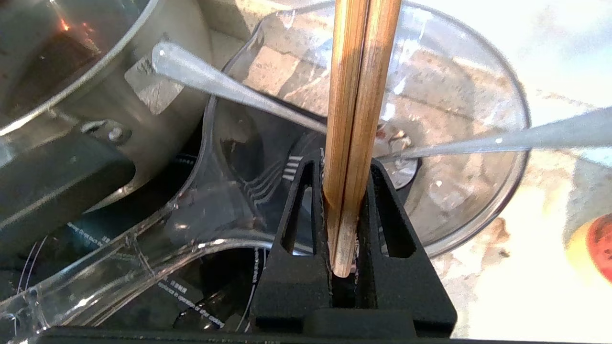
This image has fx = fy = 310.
**Question:** Is distance camera to the surface at 549,94 smaller than 0.2 m?
**Answer:** Nope.

**Question:** depth check: the surface at 492,302 beyond the surface at 411,176?
**Answer:** Nope.

**Question:** Distance from the surface at 553,194 to the surface at 534,265? Round it.
**Answer:** Approx. 0.05 m.

**Question:** What depth does the camera see the surface at 553,194 at? Round it.
**Answer:** Approx. 0.22 m.

**Question:** What's the depth of the surface at 591,235 in this frame? Round it.
**Answer:** Approx. 0.20 m.

**Question:** In this picture, how far from the camera is the surface at 534,265? Round it.
**Answer:** Approx. 0.20 m.

